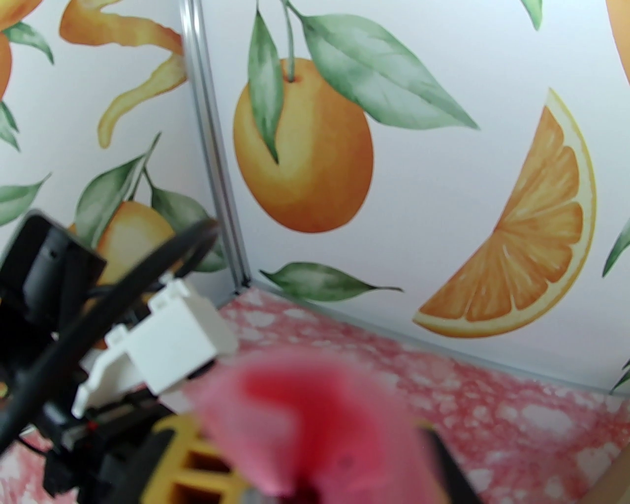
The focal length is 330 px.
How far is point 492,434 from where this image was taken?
26.8 cm

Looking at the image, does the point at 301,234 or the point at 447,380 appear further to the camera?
the point at 301,234

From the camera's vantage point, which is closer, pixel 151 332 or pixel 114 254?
pixel 151 332

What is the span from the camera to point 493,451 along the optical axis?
9.71 inches

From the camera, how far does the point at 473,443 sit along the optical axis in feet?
0.878

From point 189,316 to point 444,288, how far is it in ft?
1.227

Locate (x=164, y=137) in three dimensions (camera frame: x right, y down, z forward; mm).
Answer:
(-233, -177, 530)

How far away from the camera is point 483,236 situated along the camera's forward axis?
342 mm

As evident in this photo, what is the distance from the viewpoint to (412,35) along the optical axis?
299mm

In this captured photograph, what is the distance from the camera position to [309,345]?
477 mm

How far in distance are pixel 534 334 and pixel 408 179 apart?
27.5 cm

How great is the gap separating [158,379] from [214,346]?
0.104 feet

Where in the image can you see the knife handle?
(305, 433)

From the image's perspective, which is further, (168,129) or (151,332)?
(168,129)

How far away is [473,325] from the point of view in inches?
15.43

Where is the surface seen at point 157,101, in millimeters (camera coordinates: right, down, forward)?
(-242, -237, 501)

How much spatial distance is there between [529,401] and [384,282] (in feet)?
0.952

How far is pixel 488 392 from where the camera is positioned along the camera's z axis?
325 millimetres
